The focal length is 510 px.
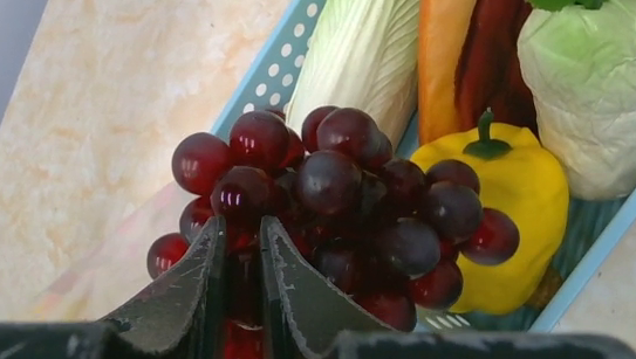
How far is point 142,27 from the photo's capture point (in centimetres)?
51.5

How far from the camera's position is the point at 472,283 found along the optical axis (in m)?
0.24

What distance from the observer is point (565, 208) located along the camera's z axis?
23.8 centimetres

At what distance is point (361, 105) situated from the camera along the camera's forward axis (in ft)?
0.93

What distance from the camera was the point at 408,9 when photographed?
0.27 m

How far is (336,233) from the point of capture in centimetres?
15.9

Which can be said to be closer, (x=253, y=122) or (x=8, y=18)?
(x=253, y=122)

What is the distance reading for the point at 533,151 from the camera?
0.24 meters

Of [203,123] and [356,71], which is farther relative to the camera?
[203,123]

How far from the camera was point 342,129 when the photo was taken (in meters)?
0.16

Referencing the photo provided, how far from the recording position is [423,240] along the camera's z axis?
153mm

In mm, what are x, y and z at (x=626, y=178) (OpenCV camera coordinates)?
(129, -1, 228)

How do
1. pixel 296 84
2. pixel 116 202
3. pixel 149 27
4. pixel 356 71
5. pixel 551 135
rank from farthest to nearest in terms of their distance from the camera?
pixel 149 27
pixel 116 202
pixel 296 84
pixel 356 71
pixel 551 135

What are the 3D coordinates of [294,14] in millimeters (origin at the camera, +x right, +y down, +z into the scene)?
(-15, -103, 312)

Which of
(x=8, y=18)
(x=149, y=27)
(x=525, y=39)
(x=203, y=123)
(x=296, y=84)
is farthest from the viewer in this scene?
(x=8, y=18)

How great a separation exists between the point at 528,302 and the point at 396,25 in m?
0.15

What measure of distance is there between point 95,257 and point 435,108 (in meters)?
0.35

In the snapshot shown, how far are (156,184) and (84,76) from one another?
0.20m

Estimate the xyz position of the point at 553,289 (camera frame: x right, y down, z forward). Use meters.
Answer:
(0.111, 0.052, 0.257)

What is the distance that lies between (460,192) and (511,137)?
0.10m

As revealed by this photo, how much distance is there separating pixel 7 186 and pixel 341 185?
56.6 cm
